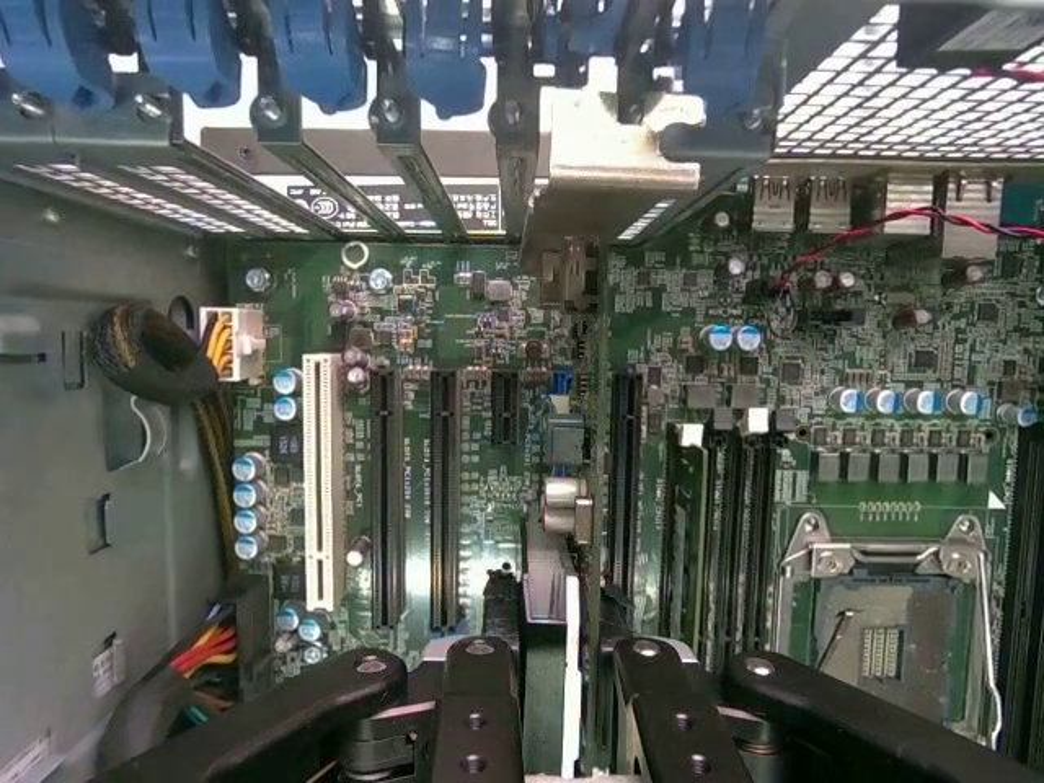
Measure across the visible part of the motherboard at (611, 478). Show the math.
Real size ≈ 26.8 cm
Edge pixels: (240, 467), (1012, 490)
Size in the image = sqrt((1012 - 240)^2 + (490 - 467)^2) = 772 px
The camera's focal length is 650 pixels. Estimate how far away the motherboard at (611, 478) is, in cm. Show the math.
Distance from the camera = focal length * real size / size in the image = 650 * 26.8 / 772 = 22.6 cm
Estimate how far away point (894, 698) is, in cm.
23.0
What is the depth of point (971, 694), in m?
0.229
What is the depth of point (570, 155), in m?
0.105
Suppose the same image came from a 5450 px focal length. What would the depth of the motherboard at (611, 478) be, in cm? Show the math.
Distance from the camera = focal length * real size / size in the image = 5450 * 26.8 / 772 = 189.2 cm
